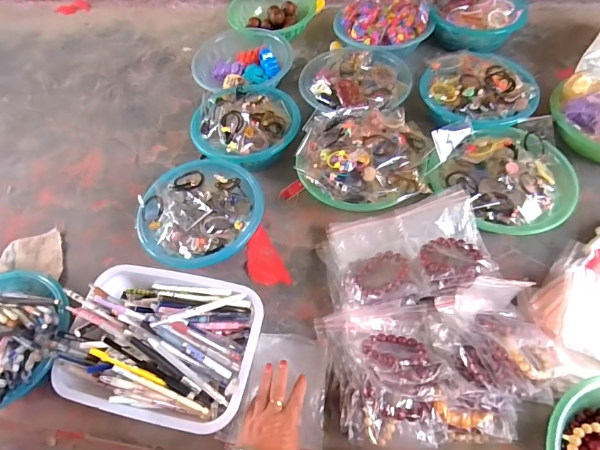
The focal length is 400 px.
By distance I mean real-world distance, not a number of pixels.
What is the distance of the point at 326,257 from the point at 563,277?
14.95 inches

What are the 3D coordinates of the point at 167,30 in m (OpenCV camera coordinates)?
(-0.402, -0.589, 1.203)

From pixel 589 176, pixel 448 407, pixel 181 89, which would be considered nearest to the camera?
pixel 448 407

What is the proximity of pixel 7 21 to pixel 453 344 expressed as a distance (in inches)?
62.39

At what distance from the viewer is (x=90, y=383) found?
23.35 inches

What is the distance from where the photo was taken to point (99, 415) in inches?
24.22

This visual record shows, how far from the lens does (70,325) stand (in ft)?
2.03

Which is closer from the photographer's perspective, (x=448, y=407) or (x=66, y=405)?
(x=448, y=407)

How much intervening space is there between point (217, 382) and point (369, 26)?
84.5 cm

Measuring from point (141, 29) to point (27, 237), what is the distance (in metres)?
0.76

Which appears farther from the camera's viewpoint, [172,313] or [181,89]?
[181,89]

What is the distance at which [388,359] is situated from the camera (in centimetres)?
56.4

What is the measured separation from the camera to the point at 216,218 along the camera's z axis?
0.71 meters

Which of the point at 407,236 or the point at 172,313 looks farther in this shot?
the point at 407,236

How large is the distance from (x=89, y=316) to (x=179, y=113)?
0.57 metres

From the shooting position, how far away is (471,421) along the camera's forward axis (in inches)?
21.28

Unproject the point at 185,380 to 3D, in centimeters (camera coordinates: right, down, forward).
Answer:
(-15.5, 21.0, 53.8)

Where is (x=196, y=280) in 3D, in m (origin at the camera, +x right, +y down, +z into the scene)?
(-0.172, 0.092, 0.658)

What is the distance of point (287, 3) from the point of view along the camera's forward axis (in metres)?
1.11

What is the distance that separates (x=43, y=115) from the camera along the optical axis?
99.8cm

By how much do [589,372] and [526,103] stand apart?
19.65 inches

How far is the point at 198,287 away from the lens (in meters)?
0.64

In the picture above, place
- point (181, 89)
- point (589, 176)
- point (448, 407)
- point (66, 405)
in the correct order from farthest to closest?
point (181, 89), point (589, 176), point (66, 405), point (448, 407)
